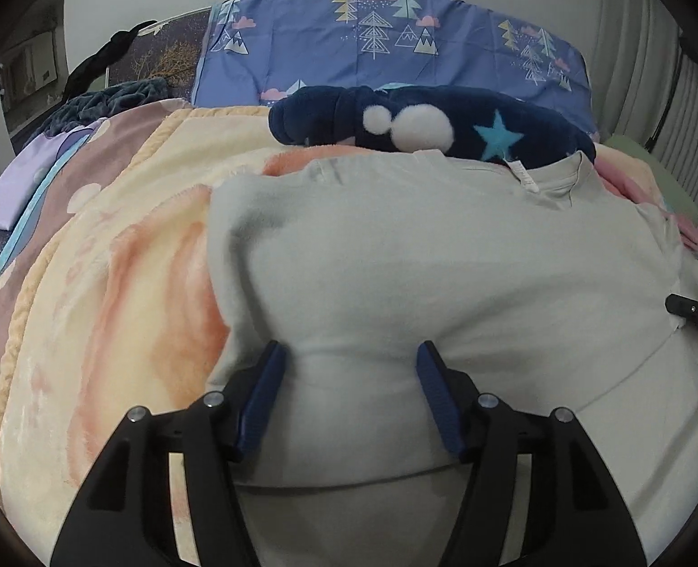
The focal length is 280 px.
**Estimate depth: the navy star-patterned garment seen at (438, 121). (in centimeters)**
22.6 cm.

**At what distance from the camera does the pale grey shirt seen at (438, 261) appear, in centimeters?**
13.9 cm.

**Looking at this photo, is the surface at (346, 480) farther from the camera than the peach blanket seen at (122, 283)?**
No.

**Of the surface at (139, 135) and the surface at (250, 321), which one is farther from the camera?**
The surface at (139, 135).

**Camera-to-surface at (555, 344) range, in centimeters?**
12.0 cm.

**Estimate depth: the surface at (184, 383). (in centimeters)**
10.0 cm.

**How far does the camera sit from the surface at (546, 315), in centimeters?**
13.0 cm.

